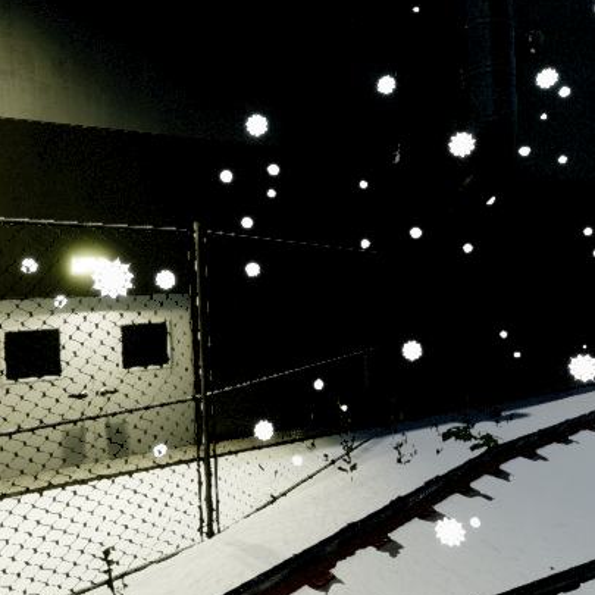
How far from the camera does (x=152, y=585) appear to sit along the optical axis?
3.74 metres

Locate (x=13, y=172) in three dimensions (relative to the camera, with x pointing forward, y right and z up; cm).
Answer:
(641, -397, 173)

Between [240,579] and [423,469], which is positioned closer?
[240,579]

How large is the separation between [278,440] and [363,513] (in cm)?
332

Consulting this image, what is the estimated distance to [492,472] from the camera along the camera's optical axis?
18.1 ft

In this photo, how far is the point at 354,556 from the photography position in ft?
12.9

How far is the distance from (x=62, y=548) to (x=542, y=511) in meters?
4.73

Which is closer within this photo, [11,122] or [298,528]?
[298,528]

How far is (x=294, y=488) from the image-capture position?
18.7ft

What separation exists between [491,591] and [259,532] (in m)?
2.06

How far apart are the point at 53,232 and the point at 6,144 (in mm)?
1326

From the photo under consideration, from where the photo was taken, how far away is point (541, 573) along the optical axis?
11.9 ft

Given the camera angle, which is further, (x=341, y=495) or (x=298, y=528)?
(x=341, y=495)

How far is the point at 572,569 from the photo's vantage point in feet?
11.5

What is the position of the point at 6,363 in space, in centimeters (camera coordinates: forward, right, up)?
(642, -408, -93)

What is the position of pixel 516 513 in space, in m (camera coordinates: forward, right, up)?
(4.61, 2.09, -2.08)

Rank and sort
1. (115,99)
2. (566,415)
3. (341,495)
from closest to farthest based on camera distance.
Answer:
(341,495) → (115,99) → (566,415)

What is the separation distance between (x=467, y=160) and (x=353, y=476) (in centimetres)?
574

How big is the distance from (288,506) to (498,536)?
2.07m

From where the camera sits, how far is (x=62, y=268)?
21.9 ft

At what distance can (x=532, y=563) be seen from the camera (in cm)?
377

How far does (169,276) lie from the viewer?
130 inches

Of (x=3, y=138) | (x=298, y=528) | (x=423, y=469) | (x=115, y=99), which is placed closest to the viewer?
(x=298, y=528)
